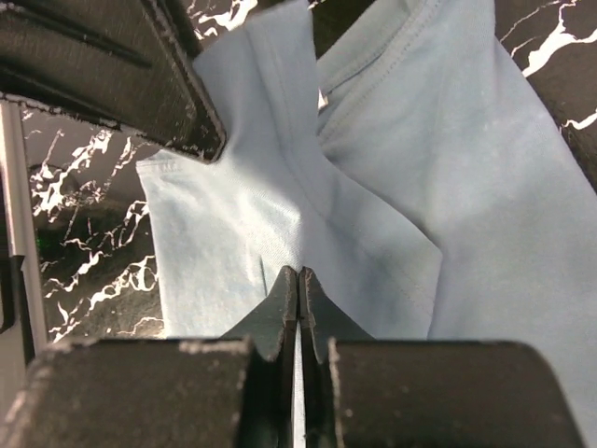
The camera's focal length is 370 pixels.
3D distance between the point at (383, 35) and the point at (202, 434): 22.5 cm.
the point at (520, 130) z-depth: 16.7 cm.
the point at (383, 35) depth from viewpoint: 20.7 cm.
